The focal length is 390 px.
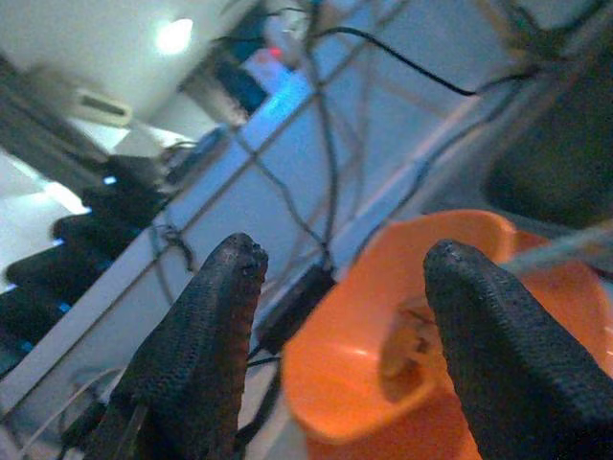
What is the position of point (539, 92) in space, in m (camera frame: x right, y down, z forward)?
(0.279, -0.177, 0.468)

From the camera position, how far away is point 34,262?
0.563 m

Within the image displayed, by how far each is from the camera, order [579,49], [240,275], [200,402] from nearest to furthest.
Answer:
[200,402] → [240,275] → [579,49]

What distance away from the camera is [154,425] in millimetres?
58

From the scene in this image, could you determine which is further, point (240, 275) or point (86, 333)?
point (86, 333)

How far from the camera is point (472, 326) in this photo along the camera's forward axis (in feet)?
0.250

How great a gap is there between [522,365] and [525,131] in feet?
1.495

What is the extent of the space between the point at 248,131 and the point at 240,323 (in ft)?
1.452

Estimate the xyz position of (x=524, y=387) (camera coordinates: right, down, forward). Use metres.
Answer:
(0.034, 0.024, 0.062)

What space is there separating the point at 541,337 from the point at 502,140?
1.486 ft

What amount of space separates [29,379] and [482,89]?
2.466ft

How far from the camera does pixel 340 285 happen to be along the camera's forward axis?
0.353 m

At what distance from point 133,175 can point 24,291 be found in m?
0.235

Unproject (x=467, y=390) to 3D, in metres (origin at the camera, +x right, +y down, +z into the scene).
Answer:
(0.031, 0.031, 0.078)

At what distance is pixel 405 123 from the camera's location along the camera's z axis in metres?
0.531

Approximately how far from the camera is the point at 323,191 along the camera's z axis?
1.772 feet

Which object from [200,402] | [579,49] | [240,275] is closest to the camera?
[200,402]

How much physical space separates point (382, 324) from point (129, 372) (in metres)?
0.299

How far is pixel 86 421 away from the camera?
0.488 meters

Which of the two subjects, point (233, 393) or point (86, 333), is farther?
point (86, 333)

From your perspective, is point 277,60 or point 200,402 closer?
point 200,402

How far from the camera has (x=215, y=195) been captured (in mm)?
516

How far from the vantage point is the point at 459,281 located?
3.25 inches
